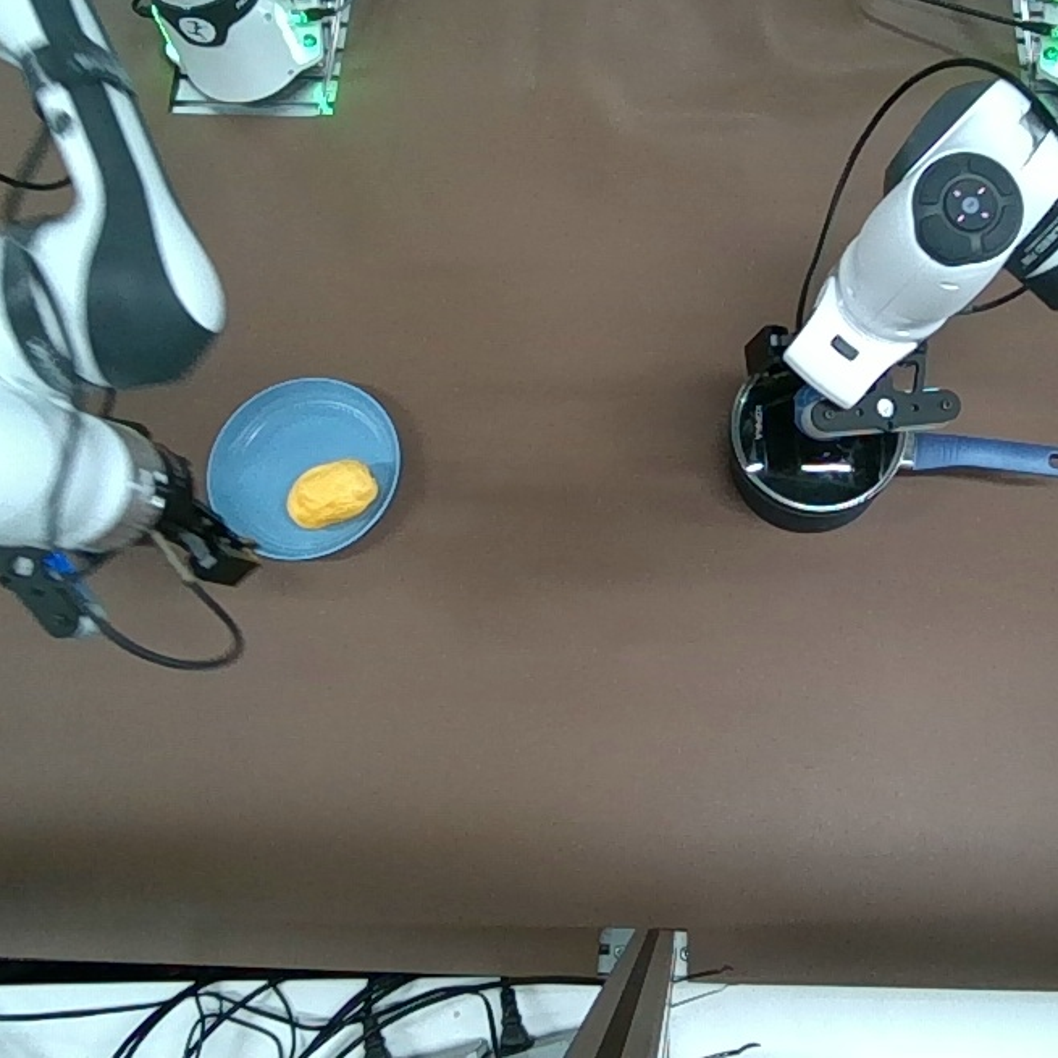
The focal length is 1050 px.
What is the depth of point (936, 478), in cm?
111.1
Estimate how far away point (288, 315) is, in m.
1.175
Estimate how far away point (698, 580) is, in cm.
107.2
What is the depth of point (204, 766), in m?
1.015
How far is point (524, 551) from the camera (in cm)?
108.4
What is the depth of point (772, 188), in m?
1.220
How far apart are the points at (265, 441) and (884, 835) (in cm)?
74.6
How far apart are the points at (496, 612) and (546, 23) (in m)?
0.723
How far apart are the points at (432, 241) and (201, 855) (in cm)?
67.9
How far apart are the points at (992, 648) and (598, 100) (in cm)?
76.3
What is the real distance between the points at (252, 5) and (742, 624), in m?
0.865
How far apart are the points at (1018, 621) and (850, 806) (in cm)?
25.2
